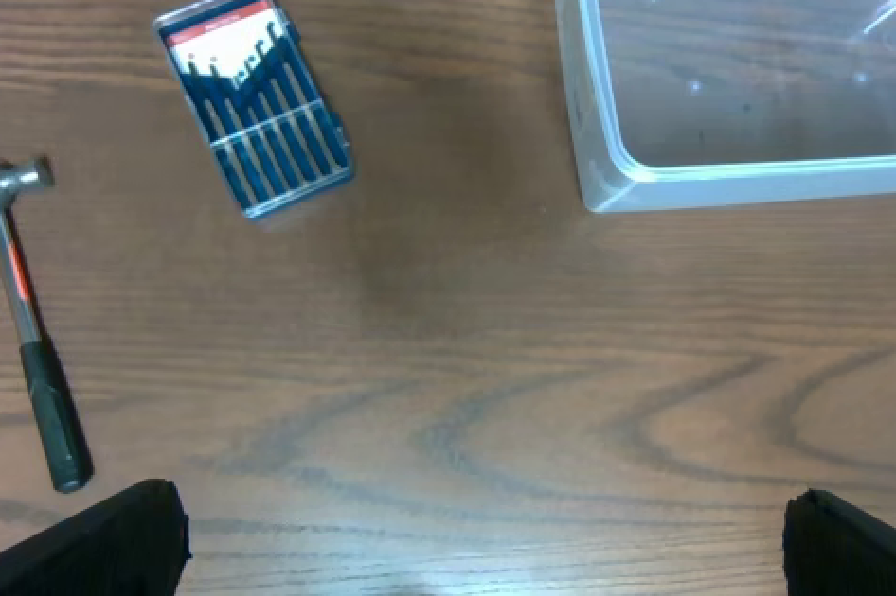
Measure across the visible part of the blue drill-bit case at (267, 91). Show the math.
Actual size ~ 7.2 cm
Opposite edges: (198, 124), (310, 72)
Size in the image = sqrt((310 - 198)**2 + (124 - 72)**2) = 123 px
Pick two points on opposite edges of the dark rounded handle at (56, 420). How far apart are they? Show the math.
Actual size ~ 8.1 cm
Opposite edges: (35, 343), (76, 489)
Size in the image = sqrt((76 - 35)**2 + (489 - 343)**2) = 152 px
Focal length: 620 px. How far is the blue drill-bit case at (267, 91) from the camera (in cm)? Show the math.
Distance = focal length * actual size / size in the image = 620 * 7.2 / 123 = 36.3 cm
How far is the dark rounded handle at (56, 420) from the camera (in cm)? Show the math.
Distance = focal length * actual size / size in the image = 620 * 8.1 / 152 = 33.0 cm
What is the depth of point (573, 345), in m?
0.365
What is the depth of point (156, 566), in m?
0.088
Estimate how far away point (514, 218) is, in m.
0.374
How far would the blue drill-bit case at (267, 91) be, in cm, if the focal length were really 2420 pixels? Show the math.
Distance = focal length * actual size / size in the image = 2420 * 7.2 / 123 = 141.7 cm
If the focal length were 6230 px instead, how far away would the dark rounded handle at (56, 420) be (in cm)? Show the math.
Distance = focal length * actual size / size in the image = 6230 * 8.1 / 152 = 332.0 cm
